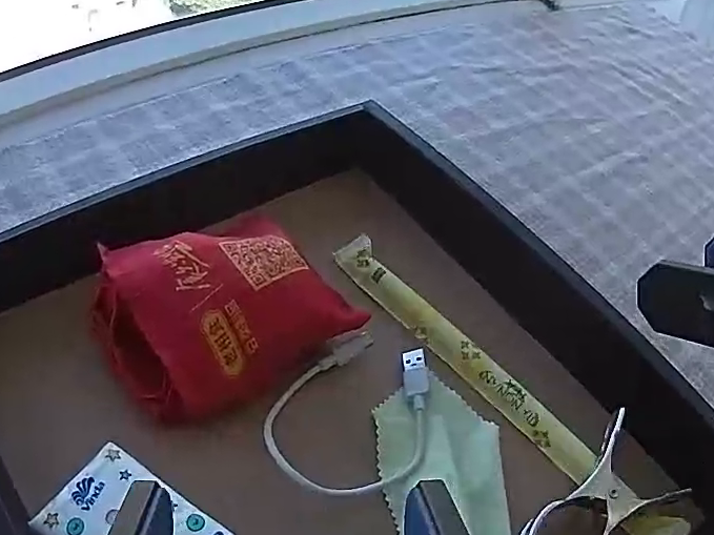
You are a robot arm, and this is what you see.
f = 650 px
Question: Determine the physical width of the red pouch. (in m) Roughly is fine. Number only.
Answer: 0.11

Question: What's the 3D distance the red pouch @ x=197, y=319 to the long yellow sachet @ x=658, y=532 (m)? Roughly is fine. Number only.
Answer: 0.26

